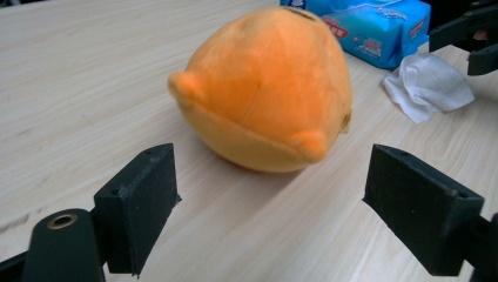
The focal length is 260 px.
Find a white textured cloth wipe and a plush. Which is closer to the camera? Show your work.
White textured cloth wipe: at (425, 86), depth ≈ 30.4 cm
Plush: at (260, 91), depth ≈ 15.0 cm
Depths: 15.0 < 30.4
Closer to the camera: plush
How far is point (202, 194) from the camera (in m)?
0.20
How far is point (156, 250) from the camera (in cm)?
16.6
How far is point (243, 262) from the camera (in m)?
0.17
